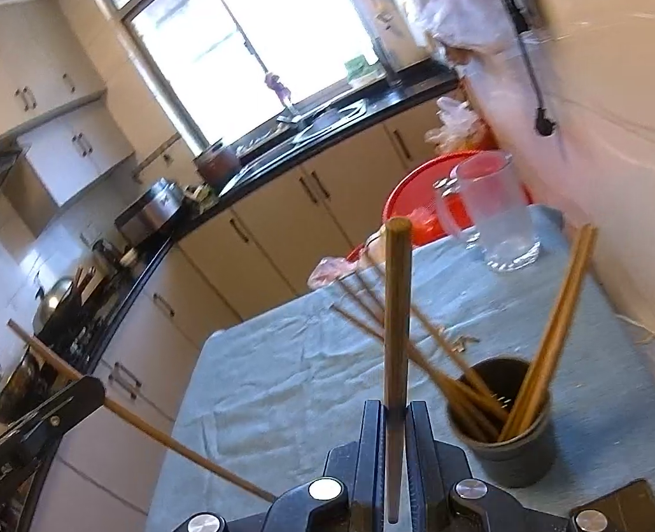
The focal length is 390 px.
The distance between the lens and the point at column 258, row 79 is 7 feet.
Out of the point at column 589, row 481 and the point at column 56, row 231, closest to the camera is the point at column 589, row 481.
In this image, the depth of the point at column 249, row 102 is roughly 7 feet.
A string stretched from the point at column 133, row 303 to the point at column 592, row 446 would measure 5 feet.
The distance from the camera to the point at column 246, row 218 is 6 feet.
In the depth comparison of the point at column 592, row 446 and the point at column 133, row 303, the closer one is the point at column 592, row 446.
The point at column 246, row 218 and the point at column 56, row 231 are 4 feet apart.
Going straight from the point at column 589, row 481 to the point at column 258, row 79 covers 7 feet.
